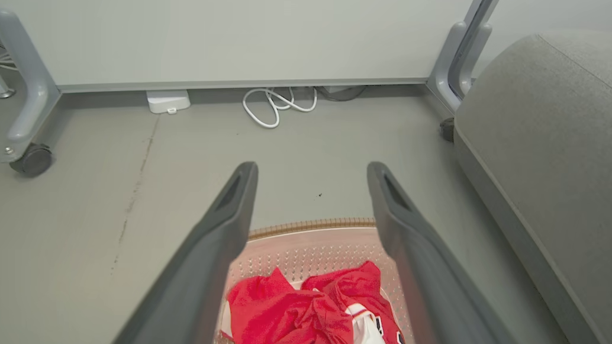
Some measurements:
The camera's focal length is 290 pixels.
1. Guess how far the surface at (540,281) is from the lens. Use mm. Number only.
433
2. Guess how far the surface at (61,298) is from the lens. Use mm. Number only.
445
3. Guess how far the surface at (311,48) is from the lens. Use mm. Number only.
657
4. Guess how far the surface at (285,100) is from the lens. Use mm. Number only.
765
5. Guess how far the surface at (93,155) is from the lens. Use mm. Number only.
614
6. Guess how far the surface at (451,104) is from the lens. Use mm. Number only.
741
